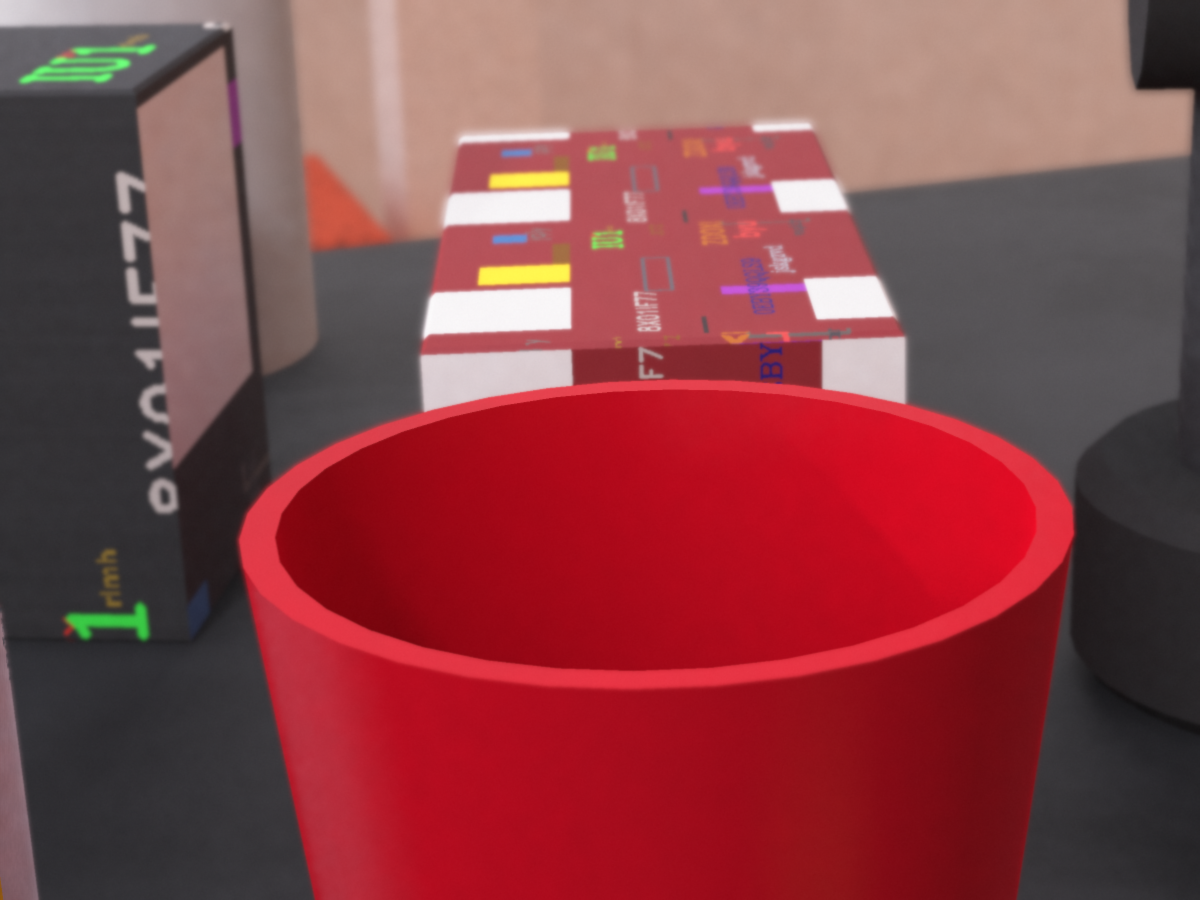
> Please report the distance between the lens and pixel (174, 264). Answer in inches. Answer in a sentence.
From the lens, pixel (174, 264) is about 15.8 inches away.
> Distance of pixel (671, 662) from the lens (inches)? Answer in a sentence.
Along the camera's viewing axis, pixel (671, 662) is 9.6 inches out.
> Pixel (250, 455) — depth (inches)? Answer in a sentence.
The depth of pixel (250, 455) is 17.7 inches.
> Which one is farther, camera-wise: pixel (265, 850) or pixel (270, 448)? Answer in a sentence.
Measured from the camera, the farther of pixel (265, 850) and pixel (270, 448) is pixel (270, 448).
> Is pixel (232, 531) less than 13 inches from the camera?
No.
